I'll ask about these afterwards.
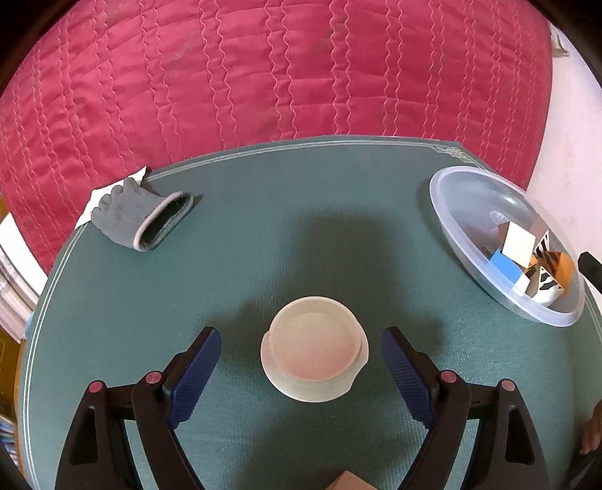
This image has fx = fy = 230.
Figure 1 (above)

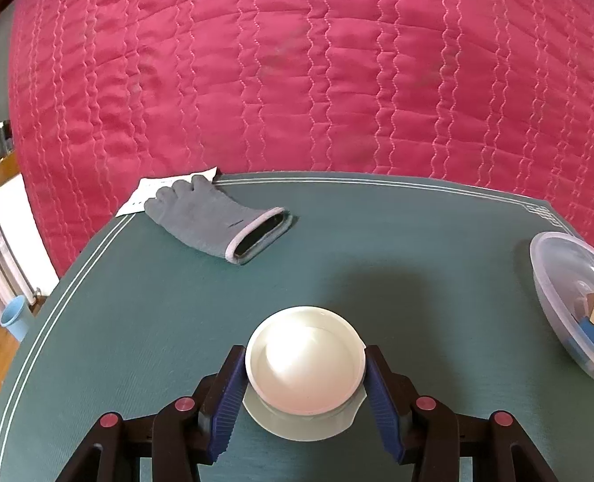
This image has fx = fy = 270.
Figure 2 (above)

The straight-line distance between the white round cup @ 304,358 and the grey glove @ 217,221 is 19.9 cm.
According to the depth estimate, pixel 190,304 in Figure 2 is 20.0 cm from the camera.
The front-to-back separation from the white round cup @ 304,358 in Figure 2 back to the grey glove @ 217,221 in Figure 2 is 16.8 cm.
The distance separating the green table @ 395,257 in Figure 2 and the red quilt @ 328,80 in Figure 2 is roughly 27.5 cm.
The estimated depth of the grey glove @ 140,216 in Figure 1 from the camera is 21.4 cm.
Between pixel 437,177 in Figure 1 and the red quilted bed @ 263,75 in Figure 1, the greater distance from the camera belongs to the red quilted bed @ 263,75 in Figure 1.
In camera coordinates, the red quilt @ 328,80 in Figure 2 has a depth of 34.6 cm.
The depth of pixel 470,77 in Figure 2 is 30.8 cm.
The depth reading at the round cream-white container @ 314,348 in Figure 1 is 11.4 cm.
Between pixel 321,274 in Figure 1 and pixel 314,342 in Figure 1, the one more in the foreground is pixel 314,342 in Figure 1.
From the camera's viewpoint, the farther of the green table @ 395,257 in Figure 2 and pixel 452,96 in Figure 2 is pixel 452,96 in Figure 2.
